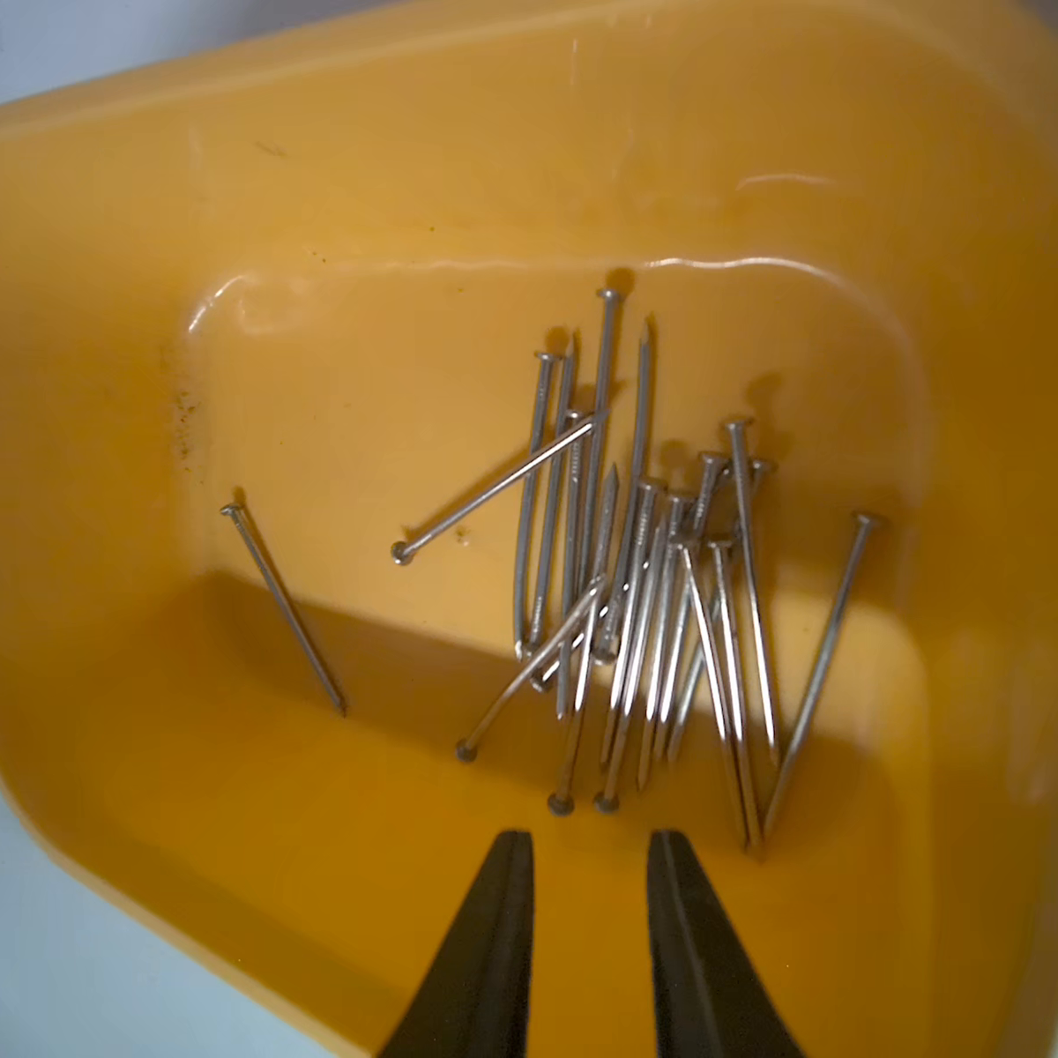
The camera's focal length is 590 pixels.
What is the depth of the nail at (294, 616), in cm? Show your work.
Physical size ≈ 7.2 cm
Edges: (228, 503), (345, 704)
Size in the image = √((345 − 228)² + (704 − 503)²) = 233 px
Depth = focal length × physical size ÷ size in the image = 590 × 7.2 ÷ 233 = 18.2 cm
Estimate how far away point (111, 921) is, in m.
0.280
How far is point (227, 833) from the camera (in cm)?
15.7
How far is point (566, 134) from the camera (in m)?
0.092
